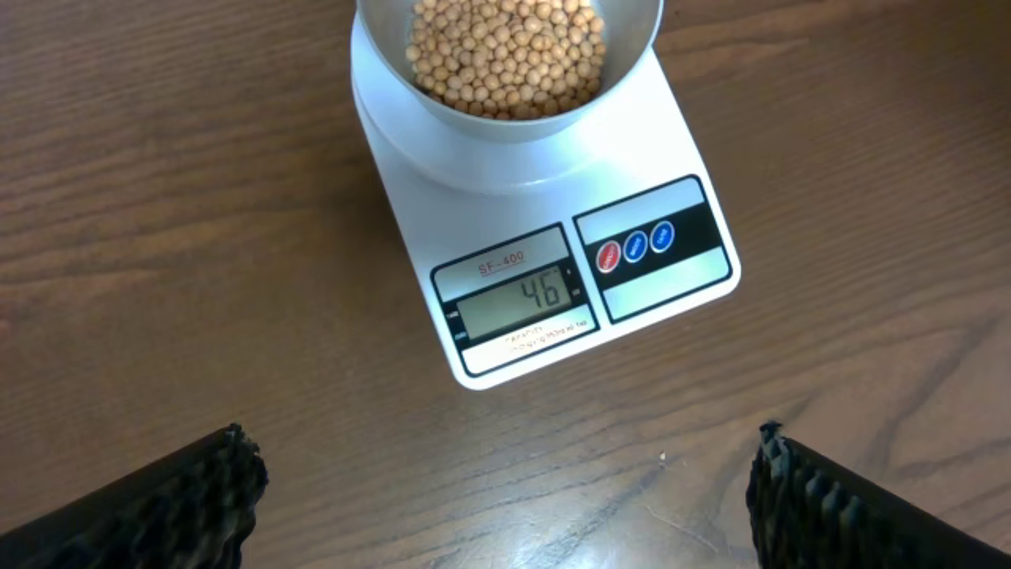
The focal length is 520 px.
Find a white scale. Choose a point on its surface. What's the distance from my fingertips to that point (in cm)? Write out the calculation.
Where the fingertips would meet: at (505, 467), depth ≈ 9.5 cm
White scale: at (552, 271), depth ≈ 25.1 cm
Forward = object depth − fingertip depth = 25.1 − 9.5 = 15.6 cm
Right of the fingertips ≈ 2.1 cm
Down from the fingertips ≈ -4.1 cm
Distance = √(forward² + right² + down²) = √(15.6² + 2.1² + (-4.1)²) = 16.3 cm
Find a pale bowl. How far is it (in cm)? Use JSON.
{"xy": [506, 135], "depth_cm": 20.6}
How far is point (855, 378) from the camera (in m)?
0.273
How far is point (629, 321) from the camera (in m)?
0.254
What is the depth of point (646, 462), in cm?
26.0
